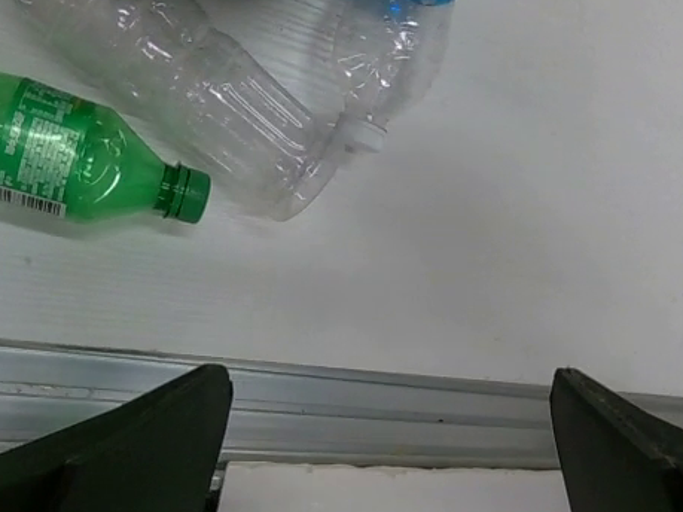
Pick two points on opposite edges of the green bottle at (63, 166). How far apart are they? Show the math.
True size ≈ 5.8 cm
Edge pixels: (49, 213), (84, 99)
Size in the image = √((84 − 49)² + (213 − 99)²) = 119 px
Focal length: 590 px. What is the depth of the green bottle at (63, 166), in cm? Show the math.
Depth = focal length × true size / size in the image = 590 × 5.8 / 119 = 28.8 cm
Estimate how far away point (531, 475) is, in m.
0.54
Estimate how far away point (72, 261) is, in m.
0.33
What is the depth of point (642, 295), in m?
0.55
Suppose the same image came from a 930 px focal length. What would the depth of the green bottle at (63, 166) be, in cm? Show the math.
Depth = focal length × true size / size in the image = 930 × 5.8 / 119 = 45.3 cm
